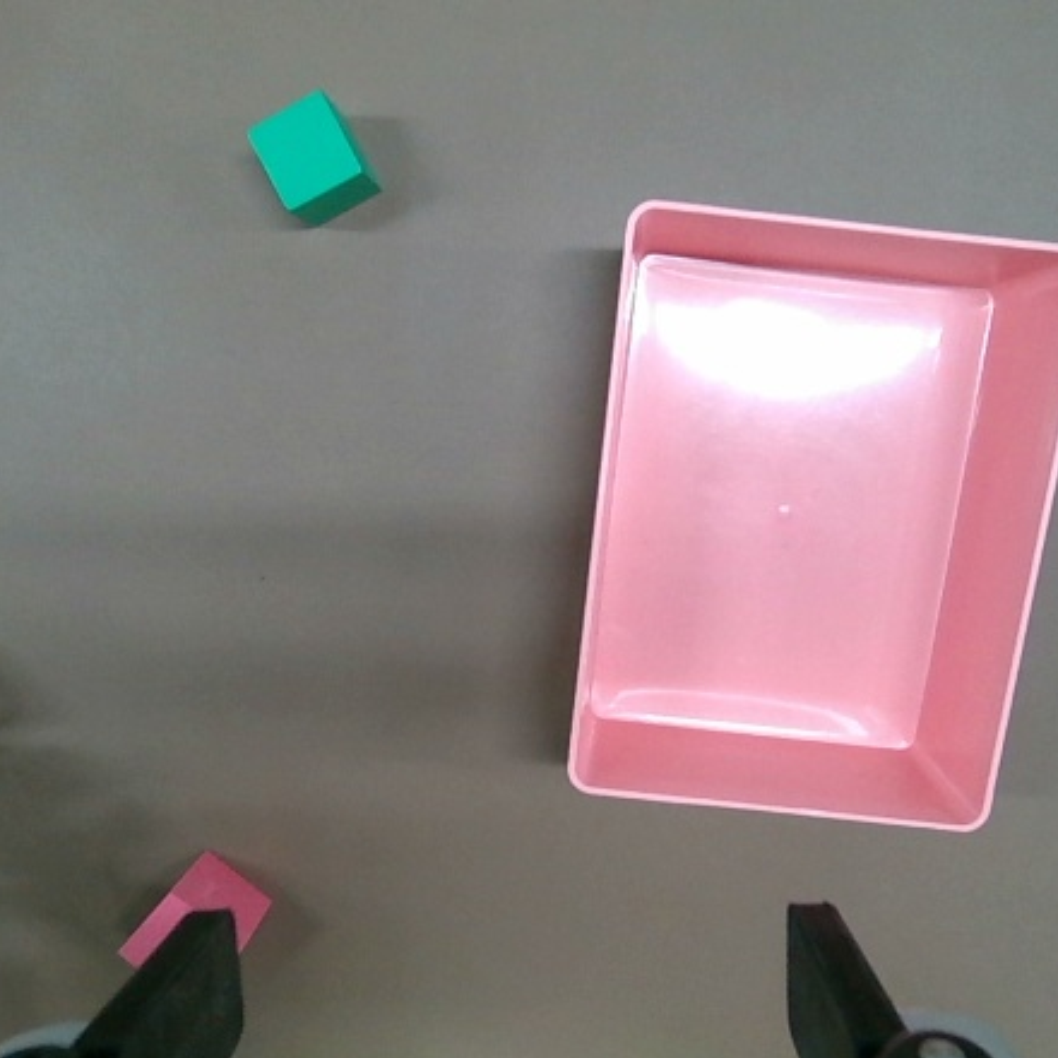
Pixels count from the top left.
required jaw opening for the green cube at pixel 311,157: 5.5 cm.
the red cube at pixel 212,878-the green cube at pixel 311,157 closer to camera: The green cube.
the pink bin z distance from camera: 50.6 cm.
